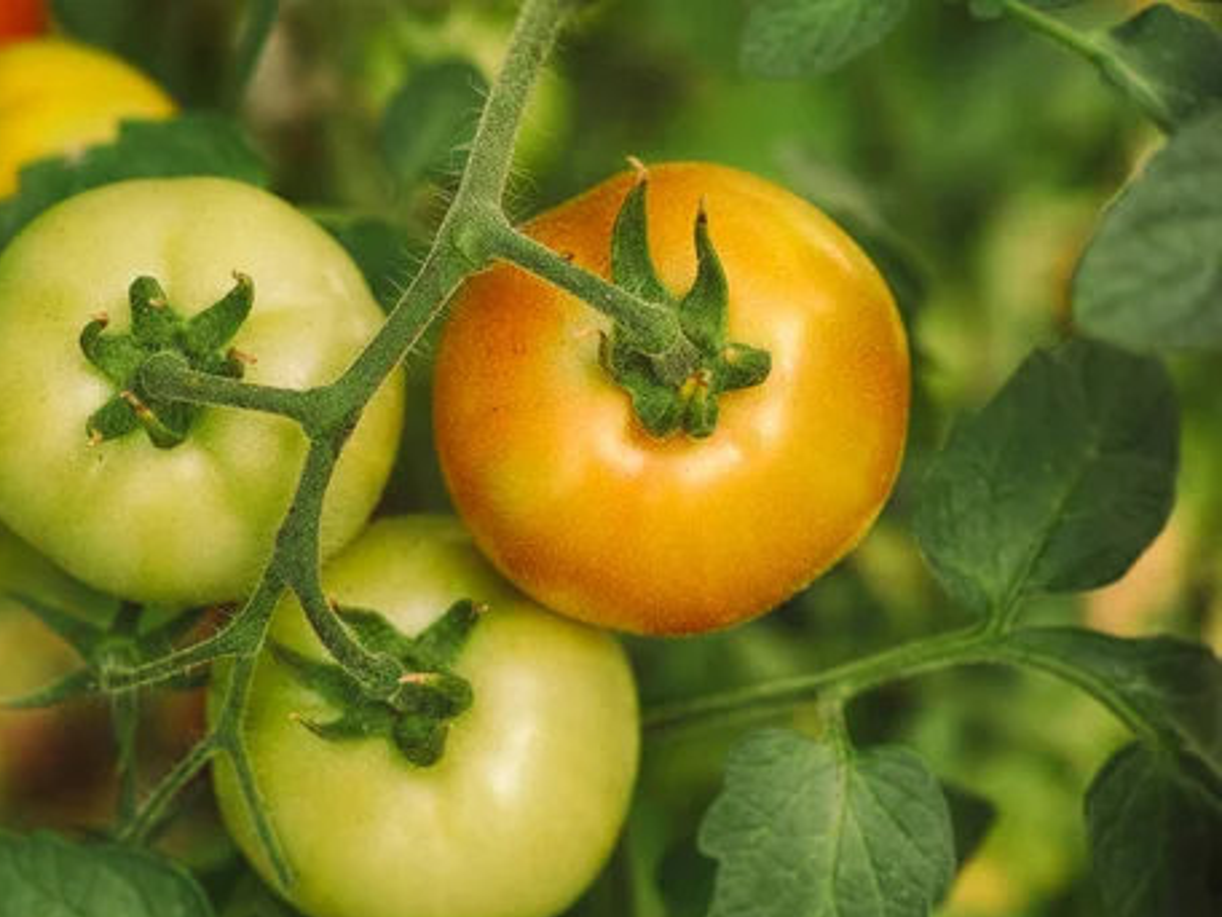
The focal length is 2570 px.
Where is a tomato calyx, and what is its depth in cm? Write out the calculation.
Position in the image: (703, 328)
Edges: (641, 172), (700, 438)
Span in the image = sqrt((700 - 641)^2 + (438 - 172)^2) = 272 px
Physical span ≈ 3.7 cm
Depth = focal length * physical span / span in the image = 2570 * 3.7 / 272 = 35.0 cm
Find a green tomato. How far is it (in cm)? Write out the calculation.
Position in the image: (223, 451)
Edges: (62, 564), (277, 199)
Span in the image = sqrt((277 - 62)^2 + (564 - 199)^2) = 424 px
Physical span ≈ 6.1 cm
Depth = focal length * physical span / span in the image = 2570 * 6.1 / 424 = 37.0 cm
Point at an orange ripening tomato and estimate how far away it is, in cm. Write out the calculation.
Position in the image: (676, 492)
Edges: (467, 518), (896, 309)
Span in the image = sqrt((896 - 467)^2 + (518 - 309)^2) = 477 px
Physical span ≈ 6.8 cm
Depth = focal length * physical span / span in the image = 2570 * 6.8 / 477 = 36.6 cm
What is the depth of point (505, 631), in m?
0.386
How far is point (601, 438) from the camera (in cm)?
36.0
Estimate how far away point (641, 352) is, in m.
0.353
